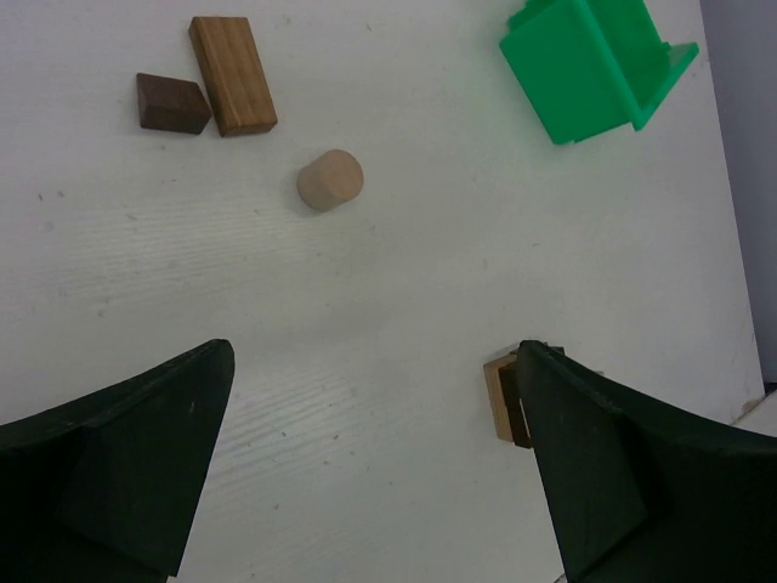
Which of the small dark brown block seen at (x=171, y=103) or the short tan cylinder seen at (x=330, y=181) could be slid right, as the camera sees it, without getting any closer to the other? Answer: the short tan cylinder
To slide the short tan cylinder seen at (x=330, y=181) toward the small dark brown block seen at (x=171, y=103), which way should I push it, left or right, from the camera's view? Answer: left
